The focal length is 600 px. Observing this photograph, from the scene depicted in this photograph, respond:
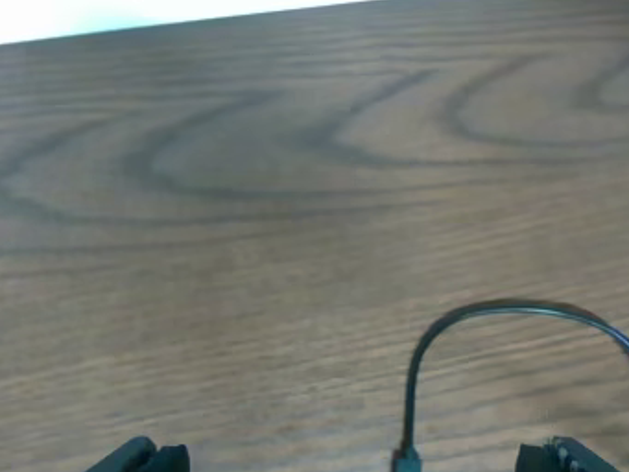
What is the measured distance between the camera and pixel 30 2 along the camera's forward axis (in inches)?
14.67

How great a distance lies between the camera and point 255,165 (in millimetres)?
379

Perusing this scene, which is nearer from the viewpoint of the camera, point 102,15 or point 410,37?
point 102,15

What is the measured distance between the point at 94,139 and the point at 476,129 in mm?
245

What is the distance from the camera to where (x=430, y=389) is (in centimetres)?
33.7

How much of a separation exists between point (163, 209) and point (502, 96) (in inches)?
9.48

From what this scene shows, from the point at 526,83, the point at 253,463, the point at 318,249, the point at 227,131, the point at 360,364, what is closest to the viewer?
the point at 253,463

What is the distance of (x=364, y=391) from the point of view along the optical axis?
0.334 m

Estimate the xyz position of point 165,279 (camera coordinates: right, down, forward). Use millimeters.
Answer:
(-85, 25, 349)

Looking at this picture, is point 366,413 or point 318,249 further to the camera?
point 318,249

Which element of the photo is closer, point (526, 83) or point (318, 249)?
point (318, 249)

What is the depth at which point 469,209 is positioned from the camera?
0.381m

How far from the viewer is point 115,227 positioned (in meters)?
0.357

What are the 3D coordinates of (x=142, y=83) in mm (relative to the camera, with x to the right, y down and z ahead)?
(-108, -97, 394)

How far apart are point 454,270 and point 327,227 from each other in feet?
0.271

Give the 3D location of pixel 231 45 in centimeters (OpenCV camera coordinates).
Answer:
(-5.5, -12.7, 41.1)

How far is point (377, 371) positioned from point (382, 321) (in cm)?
2.9

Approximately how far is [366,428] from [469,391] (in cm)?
6.4

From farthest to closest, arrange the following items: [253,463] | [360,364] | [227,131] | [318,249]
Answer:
[227,131]
[318,249]
[360,364]
[253,463]

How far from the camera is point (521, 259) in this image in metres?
0.371

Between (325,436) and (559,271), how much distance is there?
0.587 feet

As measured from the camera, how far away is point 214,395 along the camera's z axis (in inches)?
12.90

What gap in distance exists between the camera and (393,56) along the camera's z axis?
0.419 metres
